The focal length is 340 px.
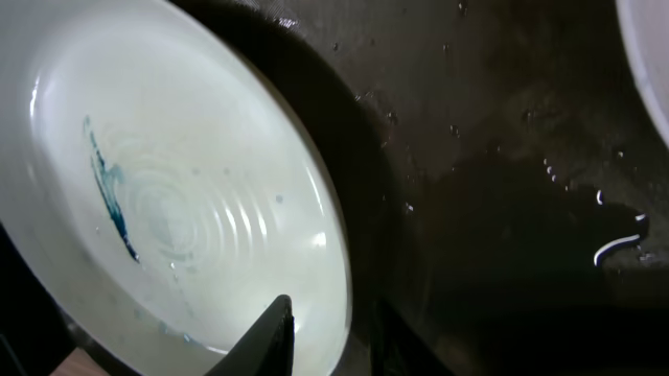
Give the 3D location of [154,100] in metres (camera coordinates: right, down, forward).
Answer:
(-0.067, -0.032, 0.127)

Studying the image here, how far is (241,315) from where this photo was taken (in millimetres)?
158

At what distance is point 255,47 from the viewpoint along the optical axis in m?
0.11

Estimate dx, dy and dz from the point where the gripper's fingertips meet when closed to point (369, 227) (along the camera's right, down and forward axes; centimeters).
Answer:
(1.3, -2.1, 2.2)

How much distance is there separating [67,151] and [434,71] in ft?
0.55

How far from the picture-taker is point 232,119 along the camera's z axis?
11.6cm

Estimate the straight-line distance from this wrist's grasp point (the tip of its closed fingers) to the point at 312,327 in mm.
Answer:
45

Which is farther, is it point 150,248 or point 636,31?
point 150,248

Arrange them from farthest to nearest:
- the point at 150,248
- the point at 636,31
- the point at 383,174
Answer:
1. the point at 150,248
2. the point at 383,174
3. the point at 636,31

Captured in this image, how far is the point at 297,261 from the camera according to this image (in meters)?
0.13

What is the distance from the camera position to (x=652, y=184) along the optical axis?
8.2cm

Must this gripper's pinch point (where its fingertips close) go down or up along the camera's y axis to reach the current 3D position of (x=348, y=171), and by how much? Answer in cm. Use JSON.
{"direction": "up", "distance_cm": 4.0}

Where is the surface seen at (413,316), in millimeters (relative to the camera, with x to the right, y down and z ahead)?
(30, 48, 124)

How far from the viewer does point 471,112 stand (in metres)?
0.09

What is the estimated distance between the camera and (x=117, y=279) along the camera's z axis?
0.19 meters

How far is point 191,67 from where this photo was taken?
11.4cm

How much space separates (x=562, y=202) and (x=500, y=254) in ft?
0.08

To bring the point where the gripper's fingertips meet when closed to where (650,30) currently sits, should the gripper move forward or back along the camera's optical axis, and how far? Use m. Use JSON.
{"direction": "back", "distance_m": 0.023}

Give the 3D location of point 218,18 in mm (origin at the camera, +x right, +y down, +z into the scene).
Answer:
(-36, -53, 107)

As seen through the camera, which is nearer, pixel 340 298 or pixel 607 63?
pixel 607 63

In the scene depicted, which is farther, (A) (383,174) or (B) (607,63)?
(A) (383,174)

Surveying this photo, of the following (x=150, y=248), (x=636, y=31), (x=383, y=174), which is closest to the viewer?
(x=636, y=31)

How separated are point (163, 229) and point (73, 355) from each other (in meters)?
0.15

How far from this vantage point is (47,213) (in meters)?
0.18

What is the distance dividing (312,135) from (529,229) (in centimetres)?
7.1

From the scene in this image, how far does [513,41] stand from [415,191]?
4.8 centimetres

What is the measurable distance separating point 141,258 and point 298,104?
0.406 feet
